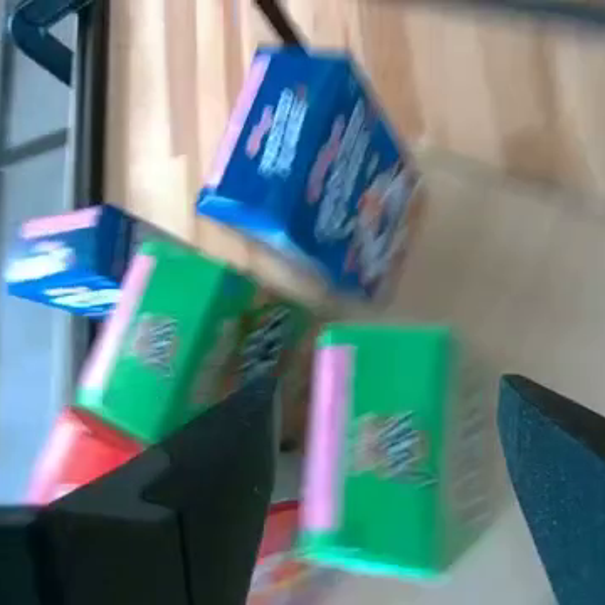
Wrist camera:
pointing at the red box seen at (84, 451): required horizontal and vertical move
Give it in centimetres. left 10.6, down 6.1
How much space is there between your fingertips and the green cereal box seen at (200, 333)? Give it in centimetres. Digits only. 10.7
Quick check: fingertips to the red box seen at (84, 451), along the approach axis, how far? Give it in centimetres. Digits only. 7.0
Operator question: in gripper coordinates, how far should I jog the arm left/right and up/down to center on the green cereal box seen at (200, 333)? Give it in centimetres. left 6.3, down 2.0
